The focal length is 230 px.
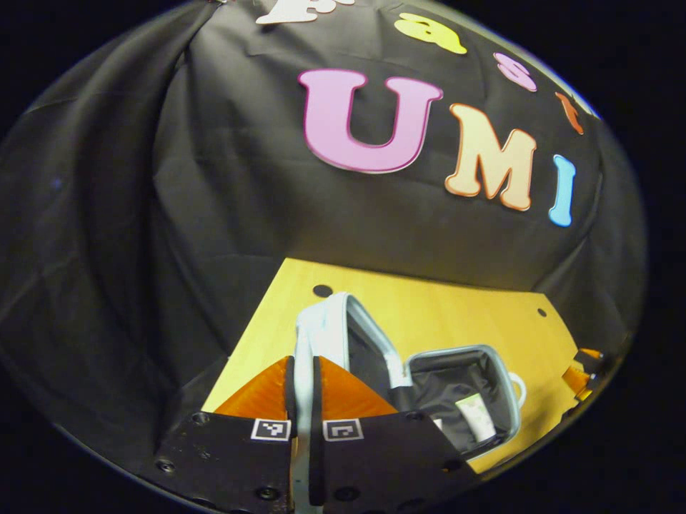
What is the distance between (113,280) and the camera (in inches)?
12.38

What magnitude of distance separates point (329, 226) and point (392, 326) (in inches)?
12.71

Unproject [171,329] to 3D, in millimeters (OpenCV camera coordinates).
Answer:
(-514, 254, 518)

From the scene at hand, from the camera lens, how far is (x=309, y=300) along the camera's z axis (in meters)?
0.527

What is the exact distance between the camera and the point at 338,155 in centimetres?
47.5

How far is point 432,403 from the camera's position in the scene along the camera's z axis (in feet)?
0.997

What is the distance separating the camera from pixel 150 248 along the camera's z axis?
0.429 m

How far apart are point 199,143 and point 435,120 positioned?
1.888 feet

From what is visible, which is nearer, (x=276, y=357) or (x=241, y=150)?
(x=276, y=357)

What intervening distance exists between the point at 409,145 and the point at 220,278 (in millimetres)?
658

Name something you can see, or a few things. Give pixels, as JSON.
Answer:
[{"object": "white skin care tube", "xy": [475, 421]}]

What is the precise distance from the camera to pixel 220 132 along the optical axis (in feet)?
1.376

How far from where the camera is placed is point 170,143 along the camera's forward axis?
37.8 cm

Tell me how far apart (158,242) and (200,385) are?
0.583 meters

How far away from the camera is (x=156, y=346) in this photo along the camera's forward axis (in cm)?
45.2

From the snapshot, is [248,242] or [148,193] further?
[248,242]

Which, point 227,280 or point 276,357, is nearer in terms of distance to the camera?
point 276,357

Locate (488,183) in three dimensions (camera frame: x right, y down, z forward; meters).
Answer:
(0.401, -0.220, 0.496)
